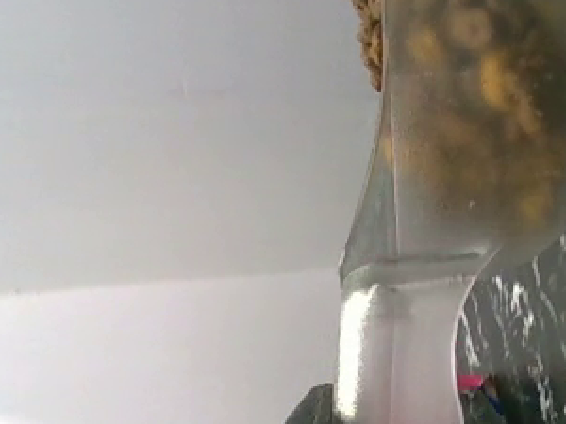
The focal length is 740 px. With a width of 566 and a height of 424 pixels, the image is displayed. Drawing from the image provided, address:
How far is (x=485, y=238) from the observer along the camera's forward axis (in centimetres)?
11.9

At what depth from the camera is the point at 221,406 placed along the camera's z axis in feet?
3.447

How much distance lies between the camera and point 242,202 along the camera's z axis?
3.262 feet

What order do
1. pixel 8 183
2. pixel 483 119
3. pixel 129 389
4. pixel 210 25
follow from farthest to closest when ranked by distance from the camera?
pixel 129 389
pixel 8 183
pixel 210 25
pixel 483 119

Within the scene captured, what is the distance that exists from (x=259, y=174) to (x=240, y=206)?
0.240ft

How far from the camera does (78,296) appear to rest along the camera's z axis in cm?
113.9

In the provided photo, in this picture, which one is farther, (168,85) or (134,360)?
(134,360)

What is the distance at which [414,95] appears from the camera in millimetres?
118

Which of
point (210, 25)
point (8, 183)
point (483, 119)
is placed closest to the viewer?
point (483, 119)

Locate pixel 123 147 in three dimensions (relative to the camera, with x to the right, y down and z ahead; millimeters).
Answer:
(-173, -68, 876)

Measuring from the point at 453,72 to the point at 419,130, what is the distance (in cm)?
1.1

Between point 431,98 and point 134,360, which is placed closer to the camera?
point 431,98

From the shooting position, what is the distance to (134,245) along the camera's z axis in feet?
3.480

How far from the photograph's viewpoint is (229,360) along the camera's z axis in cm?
108.6

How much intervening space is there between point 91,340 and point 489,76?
3.449ft

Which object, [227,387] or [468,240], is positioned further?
[227,387]

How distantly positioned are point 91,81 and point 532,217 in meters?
0.714

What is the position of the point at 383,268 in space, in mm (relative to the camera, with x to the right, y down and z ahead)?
(17, 9, 121)

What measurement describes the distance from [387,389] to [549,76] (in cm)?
5.7

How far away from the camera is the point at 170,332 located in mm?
1109

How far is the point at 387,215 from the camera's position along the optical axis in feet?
0.392

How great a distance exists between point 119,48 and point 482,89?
668mm

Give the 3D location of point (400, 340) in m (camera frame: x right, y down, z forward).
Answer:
(0.019, 0.021, 0.120)
